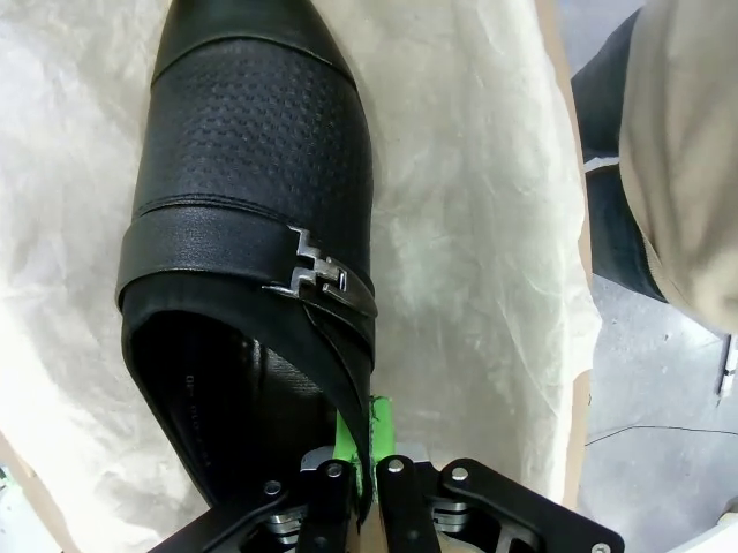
**What's the distance to the surface at (258, 527) from the camera position (cm)?**
Roughly 8.5 cm.

**What's the distance to the surface at (296, 400) from the camera position (cm)?**
Roughly 14.0 cm.

**What's the distance to the surface at (353, 323) from the camera position (cm)?**
Roughly 12.0 cm.

